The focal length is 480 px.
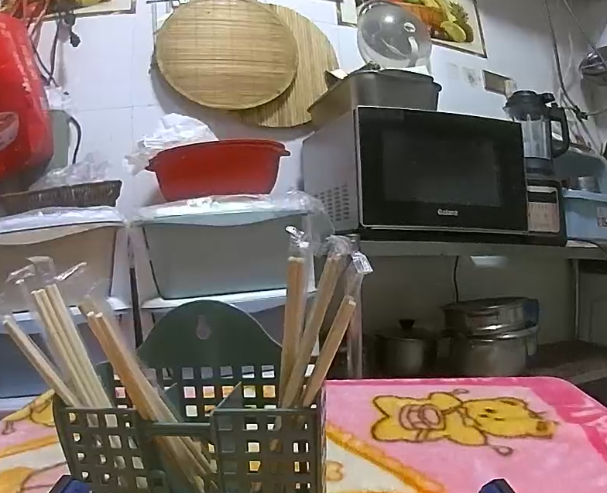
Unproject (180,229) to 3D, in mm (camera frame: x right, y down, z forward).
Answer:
(-218, -35, 836)

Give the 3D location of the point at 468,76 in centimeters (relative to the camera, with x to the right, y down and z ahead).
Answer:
(56.4, -61.7, 152.3)

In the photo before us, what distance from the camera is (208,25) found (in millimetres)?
1193

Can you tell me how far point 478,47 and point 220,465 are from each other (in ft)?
5.60

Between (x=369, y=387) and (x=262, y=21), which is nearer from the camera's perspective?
(x=369, y=387)

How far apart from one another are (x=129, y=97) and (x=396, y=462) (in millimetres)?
1096

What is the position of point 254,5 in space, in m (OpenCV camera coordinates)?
(-0.129, -0.707, 1.243)

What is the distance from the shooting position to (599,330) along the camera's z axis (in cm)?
152.5

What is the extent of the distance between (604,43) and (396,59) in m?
1.14

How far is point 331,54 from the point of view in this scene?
131.6 cm

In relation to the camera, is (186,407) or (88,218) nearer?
(186,407)

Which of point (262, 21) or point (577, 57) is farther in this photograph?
point (577, 57)

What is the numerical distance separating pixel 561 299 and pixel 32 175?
1769mm

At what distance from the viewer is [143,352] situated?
333mm

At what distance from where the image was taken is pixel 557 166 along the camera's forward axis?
1.28 meters

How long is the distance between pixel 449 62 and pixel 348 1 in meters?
0.40

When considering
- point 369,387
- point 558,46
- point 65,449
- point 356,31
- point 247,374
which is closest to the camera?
point 65,449

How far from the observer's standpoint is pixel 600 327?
1521 millimetres

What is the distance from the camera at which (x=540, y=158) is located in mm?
1185

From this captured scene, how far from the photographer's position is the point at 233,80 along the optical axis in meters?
1.19

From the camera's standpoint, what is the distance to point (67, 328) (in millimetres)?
289

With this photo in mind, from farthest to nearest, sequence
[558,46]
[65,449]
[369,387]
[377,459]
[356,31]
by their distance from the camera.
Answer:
1. [558,46]
2. [356,31]
3. [369,387]
4. [377,459]
5. [65,449]

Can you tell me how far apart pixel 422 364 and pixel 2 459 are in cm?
101.9
